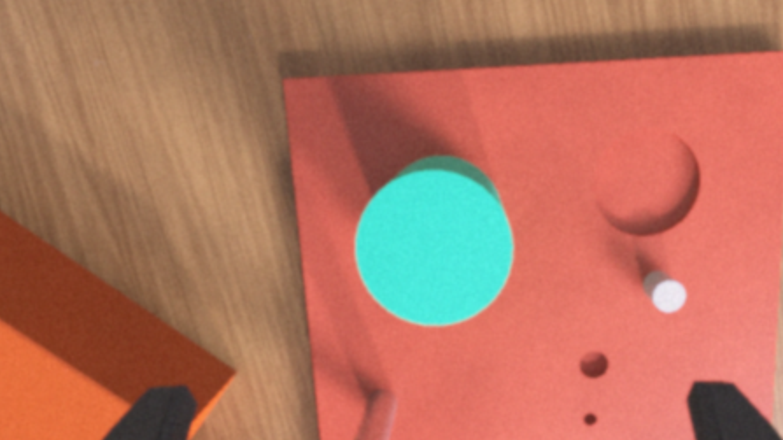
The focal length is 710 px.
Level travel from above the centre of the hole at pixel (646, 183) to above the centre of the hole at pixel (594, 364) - 66 millimetres
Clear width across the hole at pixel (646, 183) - 36 millimetres
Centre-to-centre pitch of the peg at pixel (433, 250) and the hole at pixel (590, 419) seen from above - 91 millimetres
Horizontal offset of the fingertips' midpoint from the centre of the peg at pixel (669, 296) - 72 millimetres
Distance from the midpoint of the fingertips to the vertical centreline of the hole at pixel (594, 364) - 66 millimetres
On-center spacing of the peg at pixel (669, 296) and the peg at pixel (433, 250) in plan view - 78 millimetres
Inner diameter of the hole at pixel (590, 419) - 5 millimetres
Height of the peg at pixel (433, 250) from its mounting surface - 58 millimetres
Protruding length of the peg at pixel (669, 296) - 14 millimetres
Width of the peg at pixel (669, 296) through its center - 10 millimetres
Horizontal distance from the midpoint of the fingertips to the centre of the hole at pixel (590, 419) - 81 millimetres
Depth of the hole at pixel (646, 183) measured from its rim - 4 millimetres
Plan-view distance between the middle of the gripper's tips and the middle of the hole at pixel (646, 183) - 68 millimetres
